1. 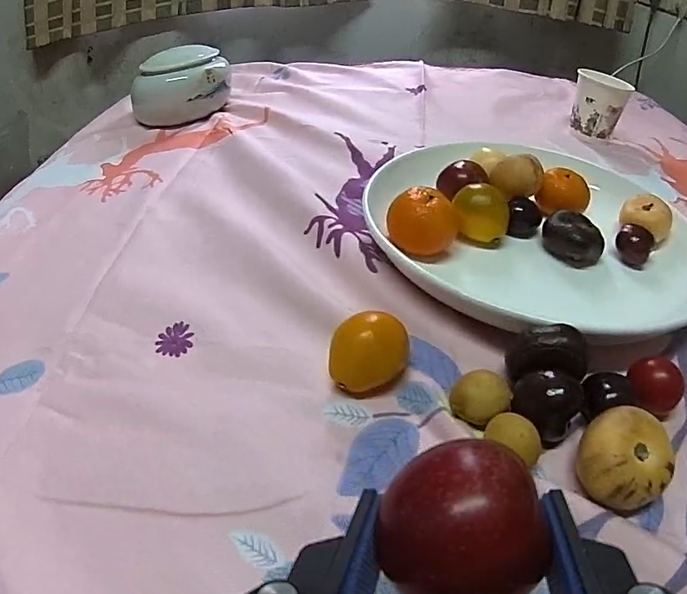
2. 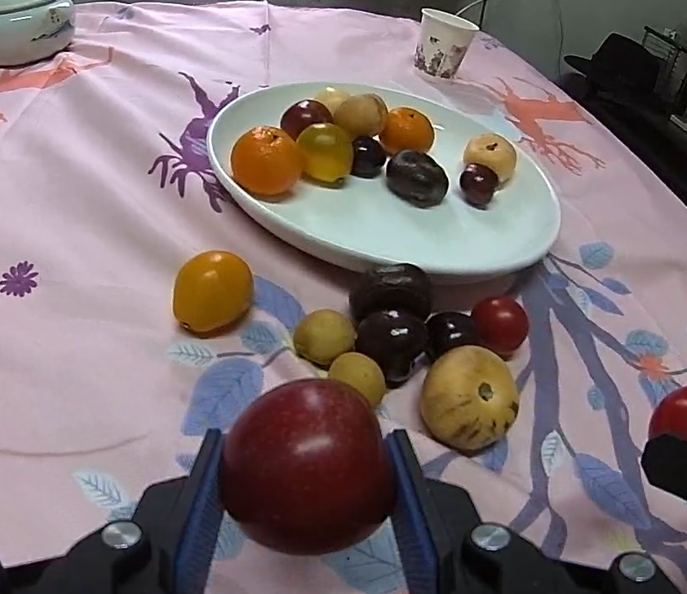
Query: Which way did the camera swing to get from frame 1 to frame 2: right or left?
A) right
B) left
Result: A)
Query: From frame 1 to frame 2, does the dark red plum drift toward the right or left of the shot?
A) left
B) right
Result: A)
